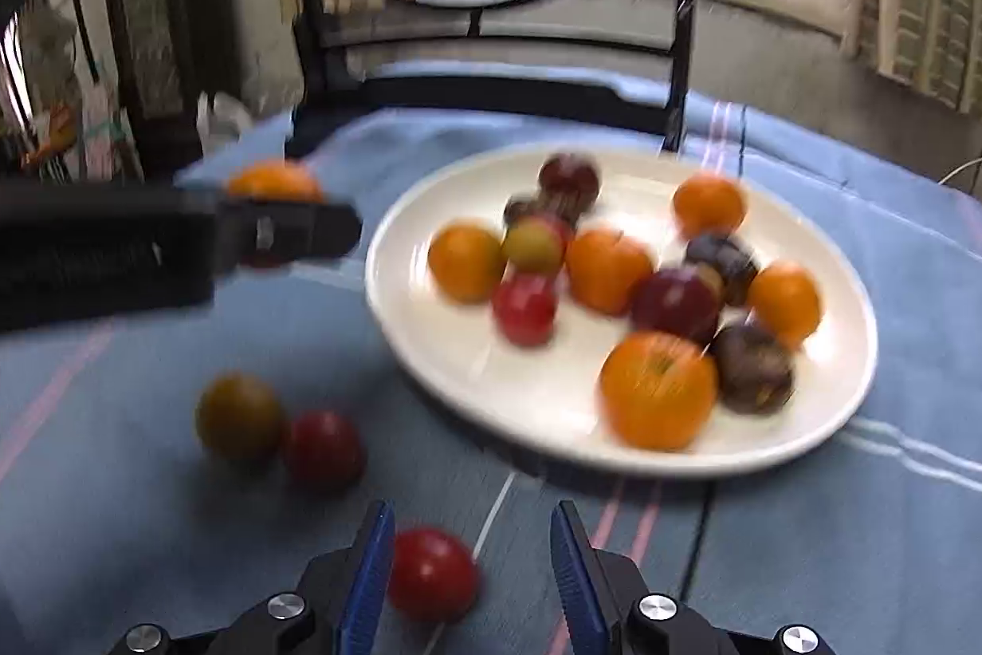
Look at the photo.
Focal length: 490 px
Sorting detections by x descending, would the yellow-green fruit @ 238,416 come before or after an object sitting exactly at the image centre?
After.
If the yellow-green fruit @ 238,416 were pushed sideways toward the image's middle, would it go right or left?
Right.
